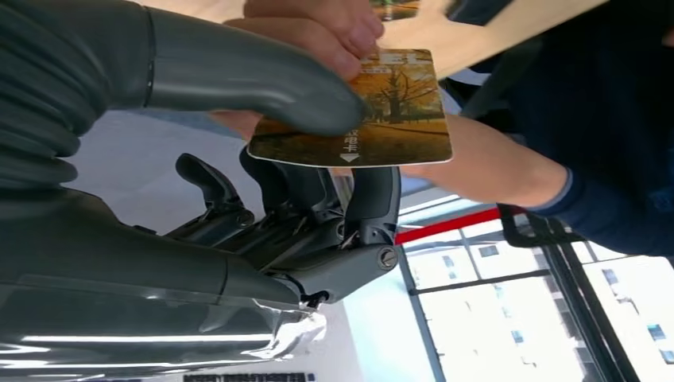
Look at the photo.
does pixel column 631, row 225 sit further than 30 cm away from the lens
yes
